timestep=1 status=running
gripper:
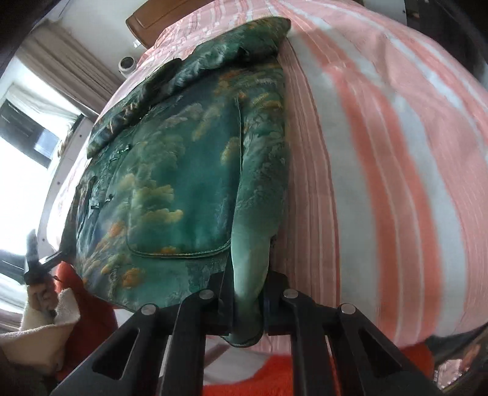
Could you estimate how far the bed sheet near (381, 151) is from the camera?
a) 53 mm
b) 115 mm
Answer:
b
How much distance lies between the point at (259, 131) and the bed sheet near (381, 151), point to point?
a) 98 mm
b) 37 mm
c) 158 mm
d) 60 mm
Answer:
a
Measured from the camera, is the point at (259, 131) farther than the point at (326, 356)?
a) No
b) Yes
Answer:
b
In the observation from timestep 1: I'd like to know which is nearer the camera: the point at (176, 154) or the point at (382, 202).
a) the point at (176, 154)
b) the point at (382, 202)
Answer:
b
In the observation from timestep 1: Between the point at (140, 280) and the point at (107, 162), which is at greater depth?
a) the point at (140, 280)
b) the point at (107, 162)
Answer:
b
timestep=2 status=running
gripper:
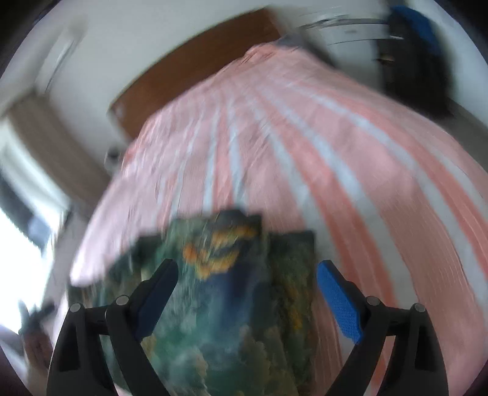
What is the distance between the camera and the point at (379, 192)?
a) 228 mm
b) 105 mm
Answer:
a
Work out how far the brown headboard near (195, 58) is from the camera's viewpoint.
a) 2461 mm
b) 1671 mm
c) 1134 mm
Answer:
c
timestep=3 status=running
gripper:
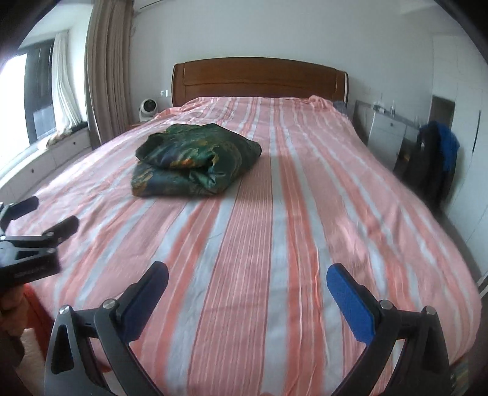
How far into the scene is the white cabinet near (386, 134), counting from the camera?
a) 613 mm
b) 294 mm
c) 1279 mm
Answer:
c
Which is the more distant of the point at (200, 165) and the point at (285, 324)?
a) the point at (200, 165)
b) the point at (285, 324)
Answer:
a
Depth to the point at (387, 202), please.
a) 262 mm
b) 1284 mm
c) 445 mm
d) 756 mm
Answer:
c
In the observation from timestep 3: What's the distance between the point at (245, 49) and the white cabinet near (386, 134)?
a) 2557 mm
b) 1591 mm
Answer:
b
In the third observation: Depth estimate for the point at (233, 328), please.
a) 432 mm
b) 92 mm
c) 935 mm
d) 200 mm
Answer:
d
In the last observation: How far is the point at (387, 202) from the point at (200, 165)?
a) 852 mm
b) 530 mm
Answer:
b
